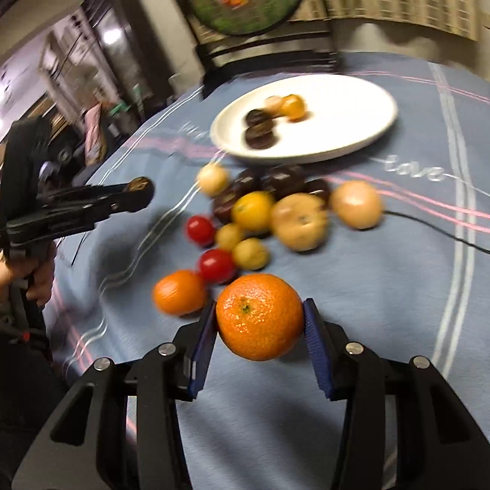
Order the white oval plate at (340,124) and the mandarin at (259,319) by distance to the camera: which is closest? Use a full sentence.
Between the white oval plate at (340,124) and the mandarin at (259,319), the one that comes first in depth is the mandarin.
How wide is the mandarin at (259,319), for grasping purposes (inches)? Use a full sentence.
To grasp the mandarin at (259,319), the gripper must open about 1.6in.
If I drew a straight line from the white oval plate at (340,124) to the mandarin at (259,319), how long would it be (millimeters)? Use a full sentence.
Measured in 3D, the distance from the white oval plate at (340,124) to the mandarin at (259,319) is 274mm.
